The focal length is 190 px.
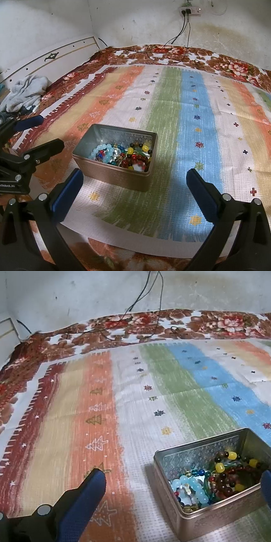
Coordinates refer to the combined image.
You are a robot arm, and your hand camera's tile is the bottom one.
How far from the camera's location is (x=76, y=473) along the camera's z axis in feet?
0.934

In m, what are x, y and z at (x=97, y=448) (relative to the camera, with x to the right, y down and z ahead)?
(-0.067, 0.071, 0.329)

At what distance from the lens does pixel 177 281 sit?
3.317 ft

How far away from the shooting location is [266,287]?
98.7 centimetres

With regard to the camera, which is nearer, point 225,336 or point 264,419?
point 264,419

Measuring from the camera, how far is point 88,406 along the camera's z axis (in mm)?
450

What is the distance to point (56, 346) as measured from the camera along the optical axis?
0.901m

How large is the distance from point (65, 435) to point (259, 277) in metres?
1.517

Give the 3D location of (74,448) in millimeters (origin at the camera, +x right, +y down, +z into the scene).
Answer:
(-116, 73, 339)

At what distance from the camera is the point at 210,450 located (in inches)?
9.59

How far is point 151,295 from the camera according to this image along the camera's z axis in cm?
106.3

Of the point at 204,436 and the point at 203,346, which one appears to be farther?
the point at 203,346

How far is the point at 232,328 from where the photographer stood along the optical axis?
94.8 centimetres

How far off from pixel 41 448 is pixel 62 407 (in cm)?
14.6

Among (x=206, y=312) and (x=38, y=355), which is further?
(x=206, y=312)

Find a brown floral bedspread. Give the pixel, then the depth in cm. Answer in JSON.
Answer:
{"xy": [180, 320], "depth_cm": 101.7}

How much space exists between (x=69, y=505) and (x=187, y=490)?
0.189 metres

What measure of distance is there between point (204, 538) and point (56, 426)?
1.166ft
